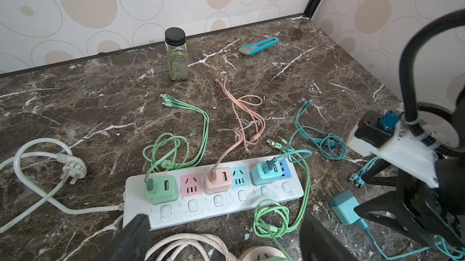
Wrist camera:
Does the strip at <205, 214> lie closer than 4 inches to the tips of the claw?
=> No.
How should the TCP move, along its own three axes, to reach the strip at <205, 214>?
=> Left by 1.0 inches, then down by 6.4 inches, then forward by 5.2 inches.
